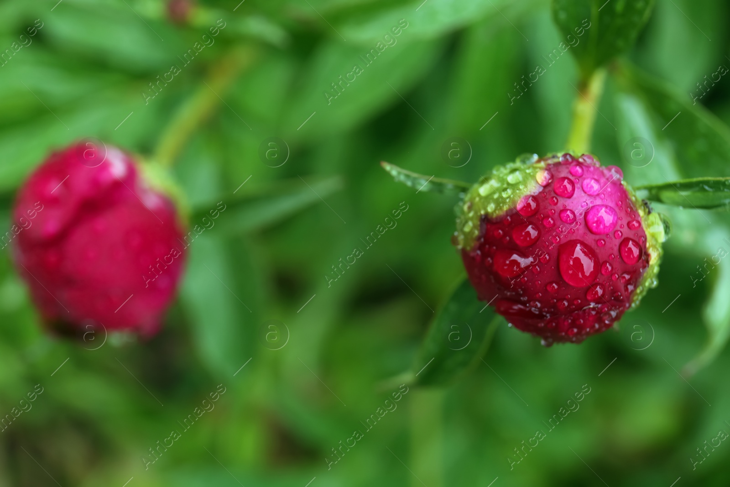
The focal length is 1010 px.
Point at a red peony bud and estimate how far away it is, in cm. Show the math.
Location: (97, 242)
Edges: (53, 154), (144, 335)
Apparent size = sqrt((144 - 53)^2 + (335 - 154)^2) = 203 px
Physical size: about 3.7 cm
Depth = focal length * physical size / apparent size = 1010 * 3.7 / 203 = 18.4 cm
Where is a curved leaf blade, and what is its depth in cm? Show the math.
Location: (456, 338)
Edges: (425, 384), (480, 301)
Apparent size = sqrt((480 - 425)^2 + (384 - 301)^2) = 100 px
Physical size: about 1.5 cm
Depth = focal length * physical size / apparent size = 1010 * 1.5 / 100 = 15.2 cm
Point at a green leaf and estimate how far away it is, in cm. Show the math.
Location: (268, 204)
Edges: (191, 223), (341, 184)
Apparent size = sqrt((341 - 191)^2 + (223 - 184)^2) = 155 px
Physical size: about 3.1 cm
Depth = focal length * physical size / apparent size = 1010 * 3.1 / 155 = 20.2 cm
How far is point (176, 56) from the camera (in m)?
0.26
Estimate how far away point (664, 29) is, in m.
0.25
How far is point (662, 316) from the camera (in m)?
0.29
